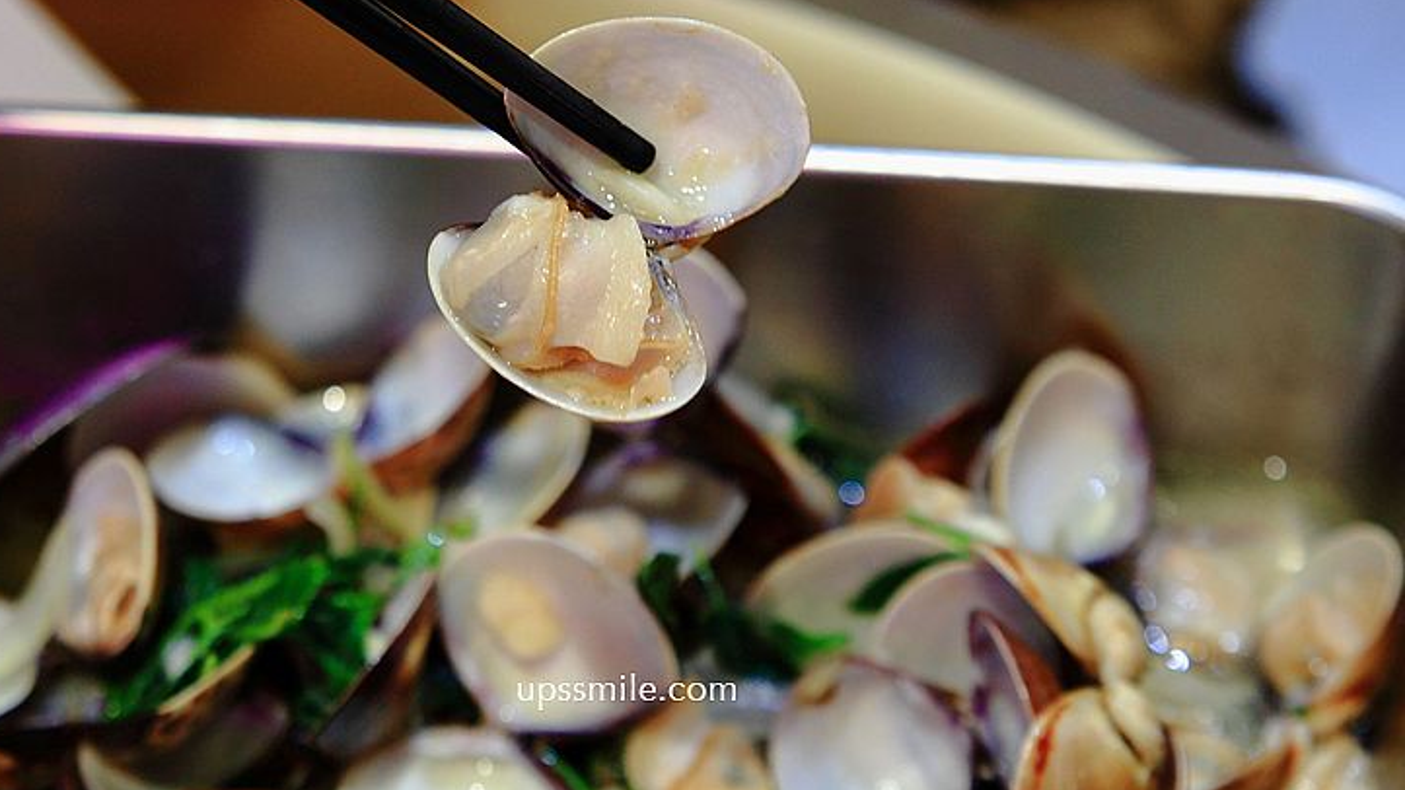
In this picture, how far from the camera is the clam at (682, 115)? Measure in centimeters.
28.0
Before I pick it up, is the clam at (682, 115) wider than 5.7 centimetres?
Nope.
what is distance of the basil leaf at (894, 582) to the camera
Measure in centimeters.
32.8
